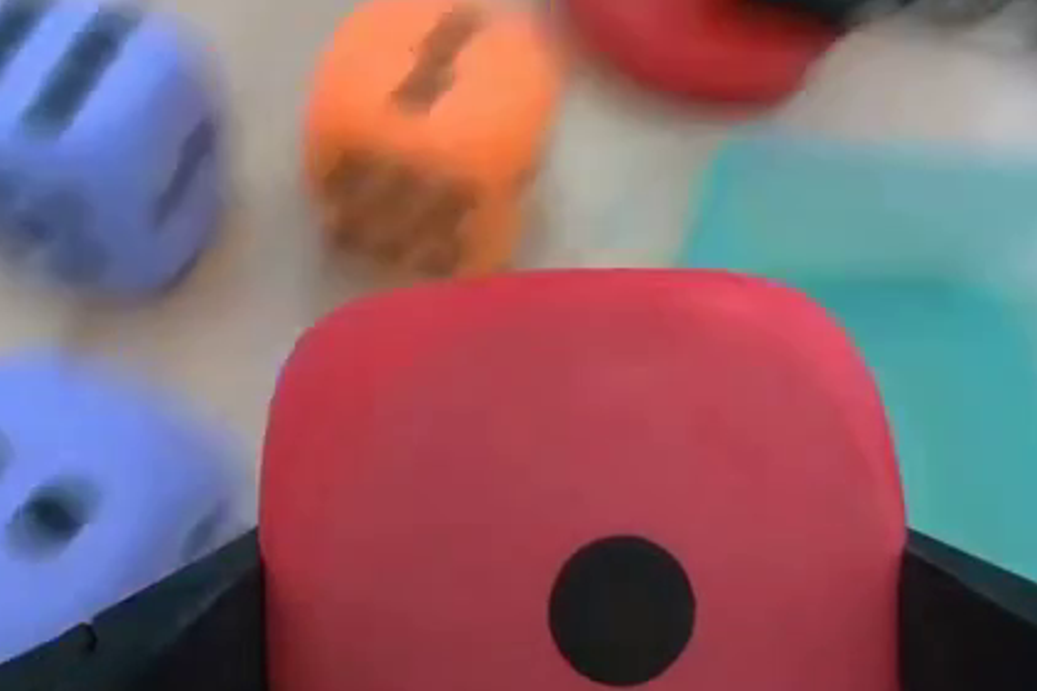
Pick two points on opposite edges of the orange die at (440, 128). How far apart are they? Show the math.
Actual span ≈ 8.0 cm
Opposite edges: (316, 93), (538, 156)
Span in the image = √((538 - 316)² + (156 - 93)²) = 231 px
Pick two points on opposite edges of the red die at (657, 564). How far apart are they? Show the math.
Actual span ≈ 7.3 cm
Opposite edges: (269, 564), (898, 564)
Span in the image = 898 - 269 = 629 px
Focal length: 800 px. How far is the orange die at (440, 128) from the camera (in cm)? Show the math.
Distance from the camera = focal length × actual span / span in the image = 800 × 8.0 / 231 = 27.7 cm
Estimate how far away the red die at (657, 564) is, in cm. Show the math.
Distance from the camera = focal length × actual span / span in the image = 800 × 7.3 / 629 = 9.3 cm
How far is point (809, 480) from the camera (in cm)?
8.9
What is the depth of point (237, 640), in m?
0.084
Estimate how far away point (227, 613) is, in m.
0.082
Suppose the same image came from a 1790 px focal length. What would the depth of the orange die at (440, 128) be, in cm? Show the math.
Distance from the camera = focal length × actual span / span in the image = 1790 × 8.0 / 231 = 62.0 cm
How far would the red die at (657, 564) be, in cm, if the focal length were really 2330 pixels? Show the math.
Distance from the camera = focal length × actual span / span in the image = 2330 × 7.3 / 629 = 27.0 cm
